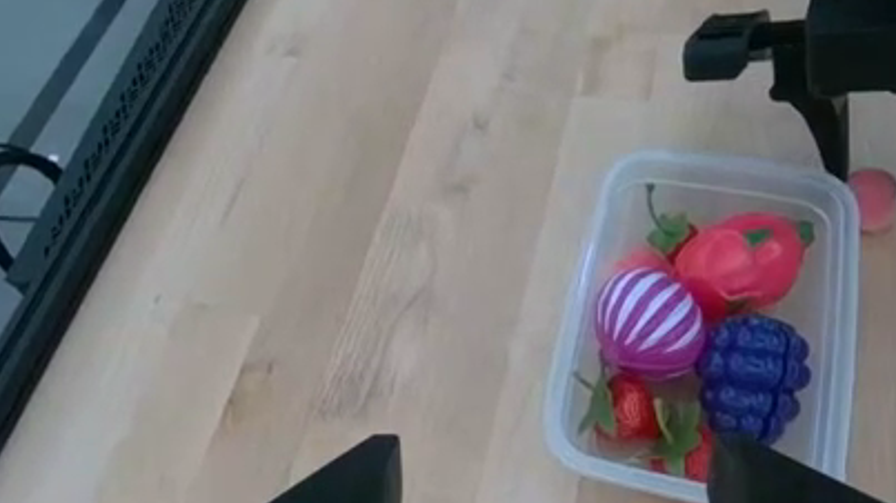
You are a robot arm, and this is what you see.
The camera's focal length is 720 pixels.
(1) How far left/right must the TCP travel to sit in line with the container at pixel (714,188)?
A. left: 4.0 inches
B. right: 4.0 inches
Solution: B
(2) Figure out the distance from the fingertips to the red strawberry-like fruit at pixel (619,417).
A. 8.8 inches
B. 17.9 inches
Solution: A
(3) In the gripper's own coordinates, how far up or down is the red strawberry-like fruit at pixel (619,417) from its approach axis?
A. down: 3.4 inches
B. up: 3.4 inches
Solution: A
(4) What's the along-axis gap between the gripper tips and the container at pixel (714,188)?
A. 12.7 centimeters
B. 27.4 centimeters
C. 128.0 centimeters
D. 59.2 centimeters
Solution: B
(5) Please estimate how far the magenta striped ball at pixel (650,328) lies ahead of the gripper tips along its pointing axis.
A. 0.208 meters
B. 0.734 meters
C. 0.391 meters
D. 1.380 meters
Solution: A
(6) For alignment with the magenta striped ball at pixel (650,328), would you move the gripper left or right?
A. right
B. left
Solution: A
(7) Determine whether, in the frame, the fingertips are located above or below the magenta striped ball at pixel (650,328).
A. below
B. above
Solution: A
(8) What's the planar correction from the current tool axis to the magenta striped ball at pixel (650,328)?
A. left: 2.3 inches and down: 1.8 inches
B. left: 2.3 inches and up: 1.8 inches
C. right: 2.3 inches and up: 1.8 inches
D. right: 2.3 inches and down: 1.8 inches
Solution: D
